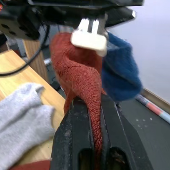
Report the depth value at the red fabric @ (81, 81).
Roughly 8.3 centimeters.
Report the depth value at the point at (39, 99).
Roughly 34.6 centimeters.
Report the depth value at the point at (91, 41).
Roughly 10.2 centimeters.
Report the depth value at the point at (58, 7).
Roughly 10.4 centimeters.
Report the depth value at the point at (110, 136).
Roughly 6.2 centimeters.
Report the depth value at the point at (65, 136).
Roughly 6.3 centimeters.
